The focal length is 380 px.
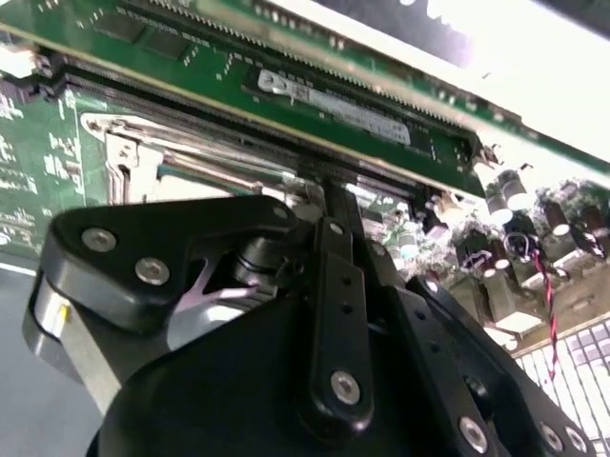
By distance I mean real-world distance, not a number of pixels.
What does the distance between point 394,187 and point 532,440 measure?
0.309ft

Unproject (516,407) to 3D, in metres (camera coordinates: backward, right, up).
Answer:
(-0.087, 0.049, -0.042)

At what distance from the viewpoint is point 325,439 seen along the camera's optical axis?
0.201 ft

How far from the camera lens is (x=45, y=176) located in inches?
6.51

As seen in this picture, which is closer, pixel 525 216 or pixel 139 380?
pixel 139 380

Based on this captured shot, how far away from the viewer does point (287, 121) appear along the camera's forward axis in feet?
0.325

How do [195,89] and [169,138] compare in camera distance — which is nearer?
[195,89]

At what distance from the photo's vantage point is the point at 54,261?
7.0 centimetres

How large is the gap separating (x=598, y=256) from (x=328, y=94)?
0.438ft

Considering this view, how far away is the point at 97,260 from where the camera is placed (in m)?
0.070

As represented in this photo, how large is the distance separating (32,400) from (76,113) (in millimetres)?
150

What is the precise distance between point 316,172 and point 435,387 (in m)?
0.093

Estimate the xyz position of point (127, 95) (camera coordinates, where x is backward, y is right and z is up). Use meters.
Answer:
(-0.127, -0.060, 0.044)

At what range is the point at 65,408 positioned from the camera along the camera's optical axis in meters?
0.193

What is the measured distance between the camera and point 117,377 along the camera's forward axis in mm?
65

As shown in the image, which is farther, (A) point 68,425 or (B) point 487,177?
(A) point 68,425

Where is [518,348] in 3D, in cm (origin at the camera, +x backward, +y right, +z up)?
(-18.6, 10.7, -6.2)

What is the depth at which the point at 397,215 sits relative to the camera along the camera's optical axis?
16.9cm

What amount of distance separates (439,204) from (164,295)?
0.106 m

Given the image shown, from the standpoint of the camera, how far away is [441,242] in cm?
18.0

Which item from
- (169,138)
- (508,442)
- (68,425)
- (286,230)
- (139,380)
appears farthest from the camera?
(68,425)

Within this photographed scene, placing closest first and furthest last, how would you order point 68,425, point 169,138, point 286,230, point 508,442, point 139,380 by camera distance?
point 139,380
point 508,442
point 286,230
point 169,138
point 68,425
